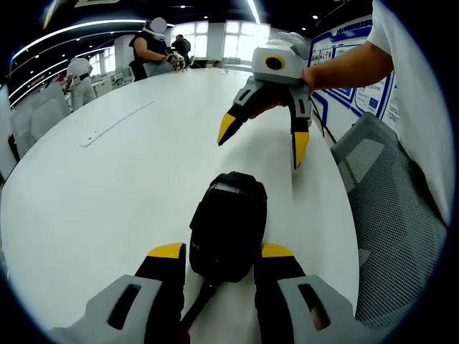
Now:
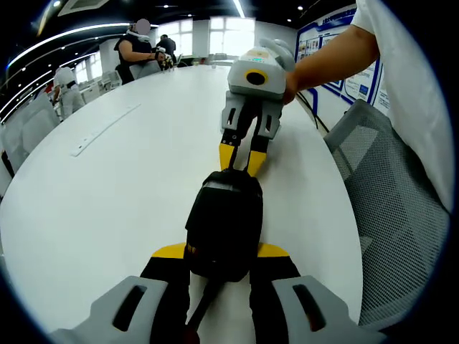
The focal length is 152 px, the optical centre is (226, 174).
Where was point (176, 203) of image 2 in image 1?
[181, 202]
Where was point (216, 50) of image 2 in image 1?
[230, 54]
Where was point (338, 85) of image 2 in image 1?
[349, 97]
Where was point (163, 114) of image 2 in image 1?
[175, 113]
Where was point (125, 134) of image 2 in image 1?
[136, 130]
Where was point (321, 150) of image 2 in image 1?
[327, 160]
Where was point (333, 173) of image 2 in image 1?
[337, 184]
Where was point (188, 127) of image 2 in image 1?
[199, 128]
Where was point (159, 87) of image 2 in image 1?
[172, 86]
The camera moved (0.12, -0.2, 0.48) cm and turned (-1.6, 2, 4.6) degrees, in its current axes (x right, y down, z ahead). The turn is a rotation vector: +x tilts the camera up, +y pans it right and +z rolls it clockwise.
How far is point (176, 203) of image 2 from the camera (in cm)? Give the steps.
Match in image 1: (181, 202)
Lens distortion: small
Without the rotation = (181, 202) rotated by (1.6, -2, -4.6) degrees = (178, 202)
Disparity in x = 178 − 176 = 2 px, too small to triangulate
Depth by eye ≈ 18.2 cm
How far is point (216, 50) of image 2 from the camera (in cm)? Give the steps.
Match in image 1: (230, 54)
Lens distortion: too large to triangulate
Depth by eye ≈ 409.9 cm
